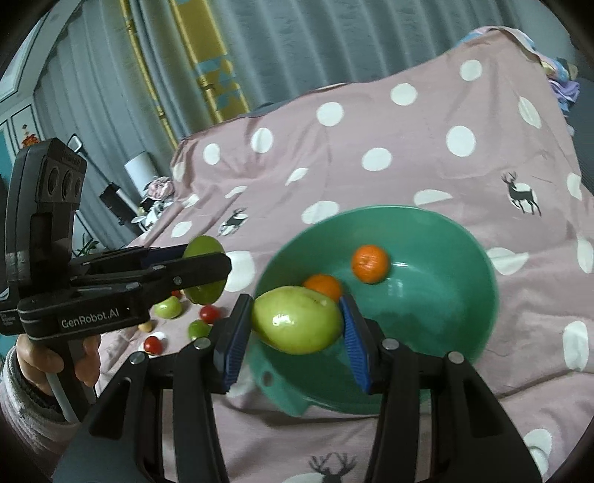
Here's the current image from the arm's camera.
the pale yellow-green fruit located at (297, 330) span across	43 millimetres
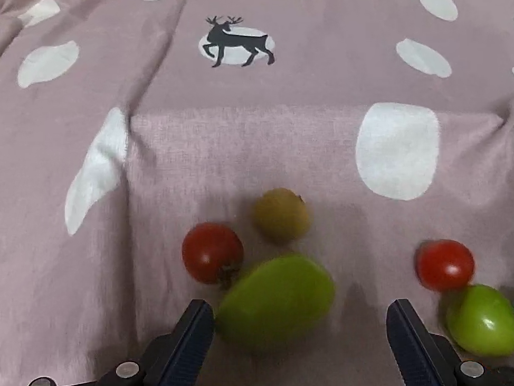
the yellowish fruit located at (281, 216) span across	26 millimetres
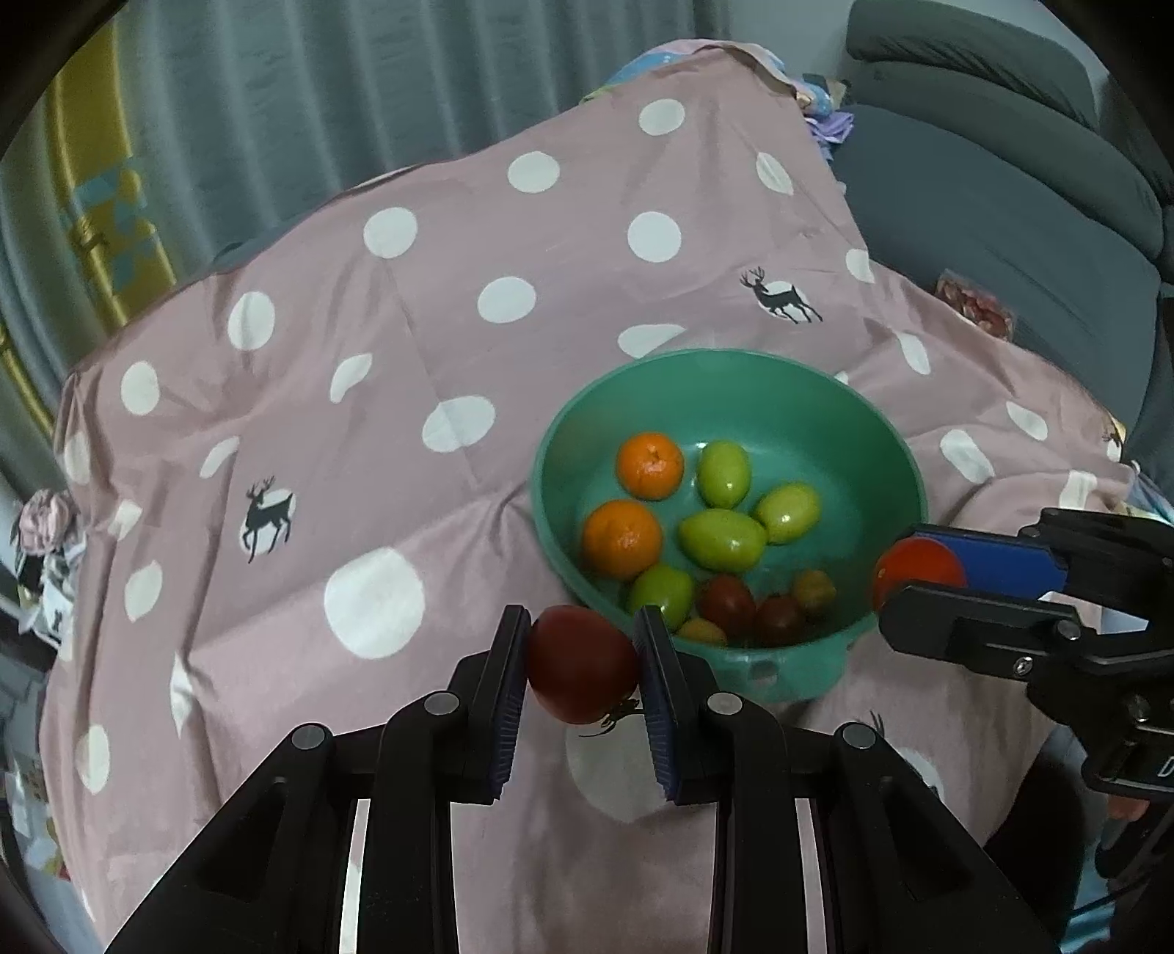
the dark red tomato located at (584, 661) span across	29 millimetres
